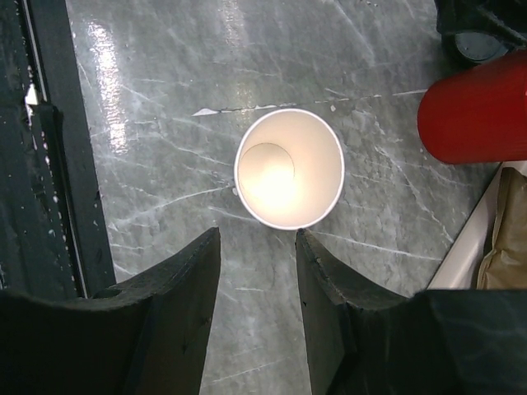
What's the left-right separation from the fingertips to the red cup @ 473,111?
19.9 centimetres right.
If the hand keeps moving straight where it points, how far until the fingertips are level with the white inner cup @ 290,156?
Roughly 17.4 centimetres.
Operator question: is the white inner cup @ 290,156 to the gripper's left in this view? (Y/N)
N.
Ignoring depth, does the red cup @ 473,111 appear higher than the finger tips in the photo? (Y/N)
Y.
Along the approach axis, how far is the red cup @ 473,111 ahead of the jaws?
Roughly 17.9 centimetres.
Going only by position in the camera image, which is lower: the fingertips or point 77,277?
Point 77,277.
